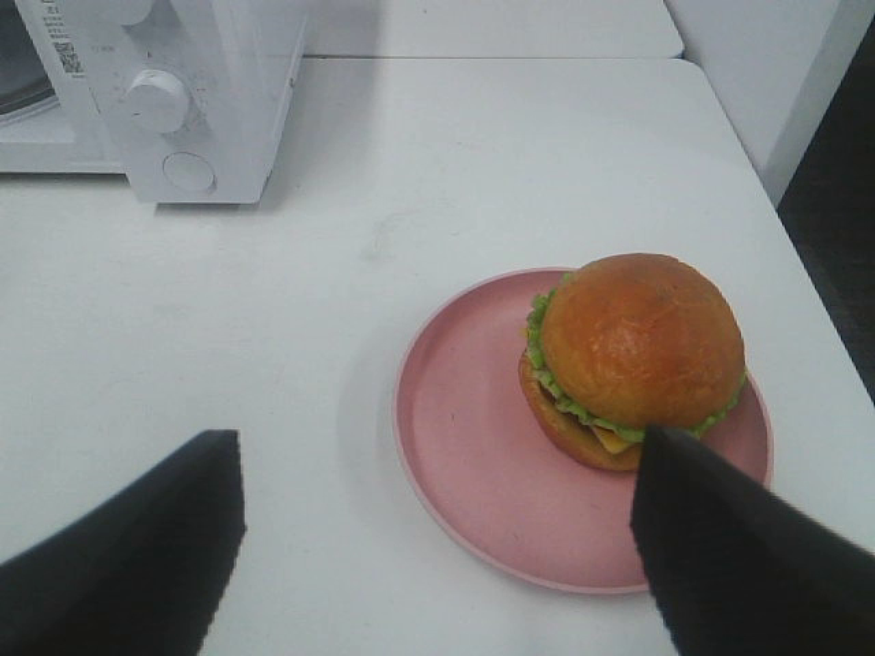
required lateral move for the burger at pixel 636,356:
right
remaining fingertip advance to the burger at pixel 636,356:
0.19 meters
